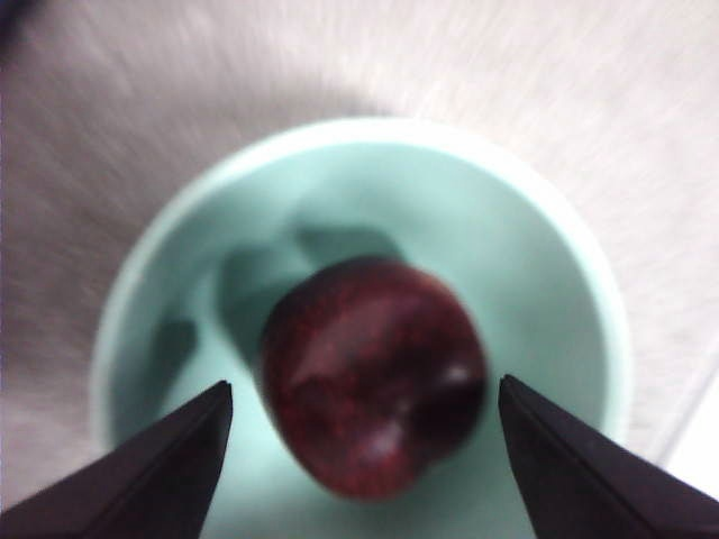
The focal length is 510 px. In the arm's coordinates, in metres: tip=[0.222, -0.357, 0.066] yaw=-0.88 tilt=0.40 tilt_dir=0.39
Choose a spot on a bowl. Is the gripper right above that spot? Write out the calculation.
Bowl: at (318, 195)
Going straight down, the gripper lands at: (372, 392)
Gap right in the picture ≈ -0.012 m
Gap up in the picture ≈ 0.051 m
Picture right, in the arm's axes = (cos(yaw), sin(yaw)) = (cos(-0.88), sin(-0.88)) = (0.637, -0.771)
Picture up, in the arm's axes = (-sin(yaw), cos(yaw)) = (0.771, 0.637)
Move = gap right × picture right + gap up × picture up = -0.012 × (0.637, -0.771) + 0.051 × (0.771, 0.637) = (0.032, 0.042) m
Target = tip + move = (0.222, -0.357) + (0.032, 0.042) = (0.254, -0.315) m
Distance to move = √(0.032² + 0.042²) = 0.053 m
Lined up (within 0.02 m)? 0.053 ≥ 0.02, so no
